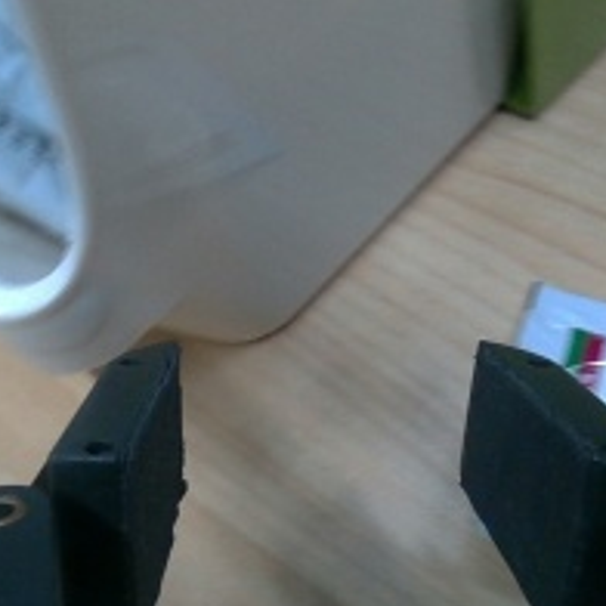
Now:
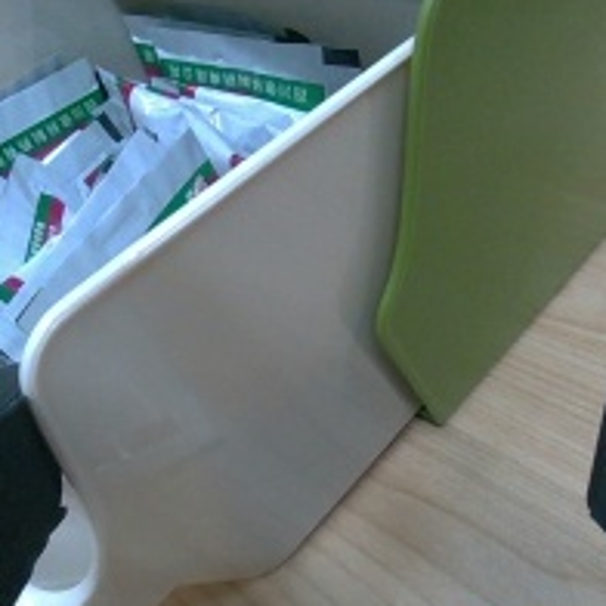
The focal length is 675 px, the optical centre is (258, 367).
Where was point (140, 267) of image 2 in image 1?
out of view
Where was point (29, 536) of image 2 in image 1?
on the gripper
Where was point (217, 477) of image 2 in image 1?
[343, 63]
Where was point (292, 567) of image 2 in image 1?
[382, 243]
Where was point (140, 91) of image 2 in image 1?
out of view
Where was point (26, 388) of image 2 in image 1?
moved
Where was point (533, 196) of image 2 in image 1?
out of view
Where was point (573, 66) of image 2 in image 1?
out of view
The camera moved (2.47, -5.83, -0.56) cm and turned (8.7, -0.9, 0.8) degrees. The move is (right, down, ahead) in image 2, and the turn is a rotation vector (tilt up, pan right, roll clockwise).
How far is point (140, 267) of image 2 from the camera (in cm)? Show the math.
In image 1: out of view, so can't triangulate
Estimated depth ≈ 8.0 cm
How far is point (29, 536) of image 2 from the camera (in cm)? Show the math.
In image 1: it moves with the camera, so can't triangulate
Estimated depth ≈ 8.1 cm
